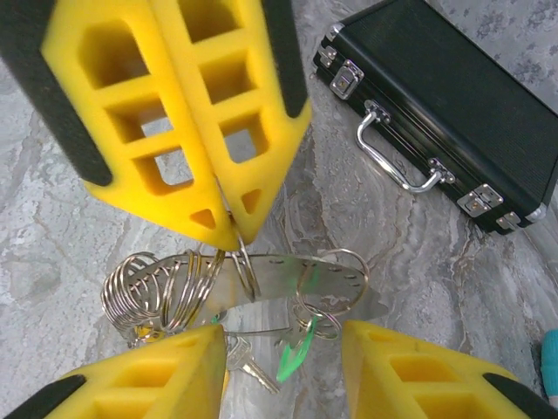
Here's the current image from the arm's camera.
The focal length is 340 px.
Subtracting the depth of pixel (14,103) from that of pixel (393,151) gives 0.127 m.
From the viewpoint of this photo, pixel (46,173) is 0.254 m away.
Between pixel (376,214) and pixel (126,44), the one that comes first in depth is pixel (126,44).
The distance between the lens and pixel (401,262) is 0.329 m.
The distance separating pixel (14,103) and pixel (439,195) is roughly 0.420 m.
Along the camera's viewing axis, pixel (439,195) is 0.389 m out.
